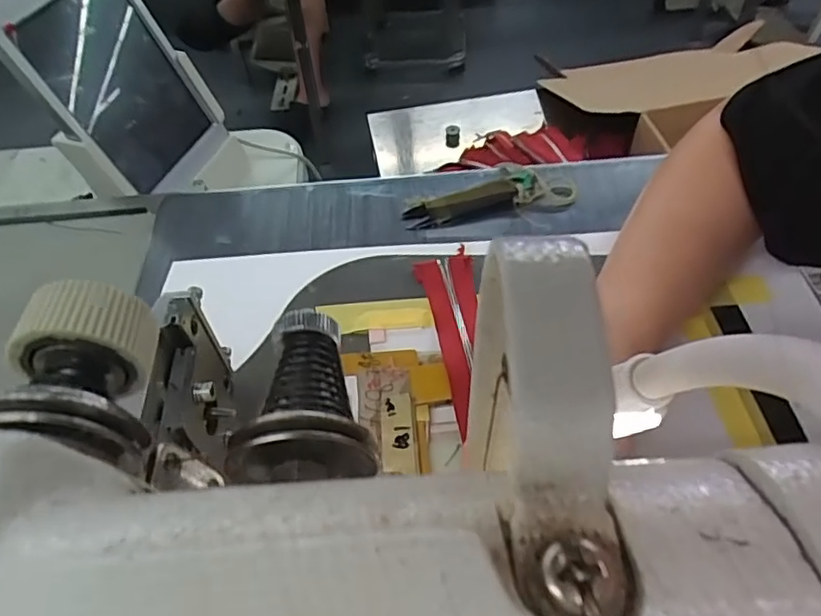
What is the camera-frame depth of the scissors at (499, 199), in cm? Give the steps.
Opposite edges: (402, 212), (574, 187)
Actual size across the view ~ 13.2 cm
Size in pixels = sqrt((574 - 402)**2 + (212 - 187)**2) = 174 px
Focal length ~ 600 px
Depth = focal length * actual size / size in pixels = 600 * 13.2 / 174 = 45.5 cm
